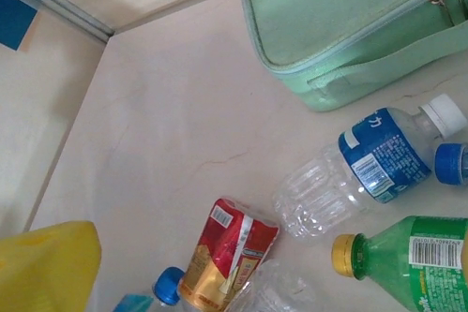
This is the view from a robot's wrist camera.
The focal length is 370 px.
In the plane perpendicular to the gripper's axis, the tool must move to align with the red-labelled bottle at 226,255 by 4.5 centimetres to the left and 17.9 centimetres down.
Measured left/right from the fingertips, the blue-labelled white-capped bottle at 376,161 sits 7.0 centimetres to the right.
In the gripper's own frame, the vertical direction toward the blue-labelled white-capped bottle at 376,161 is down.
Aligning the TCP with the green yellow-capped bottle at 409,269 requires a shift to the right.
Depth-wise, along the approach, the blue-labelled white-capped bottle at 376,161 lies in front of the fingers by 15.2 centimetres.
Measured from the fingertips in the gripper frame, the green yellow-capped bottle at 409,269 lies 7.9 centimetres to the right, 11.5 centimetres down and 8.7 centimetres forward.
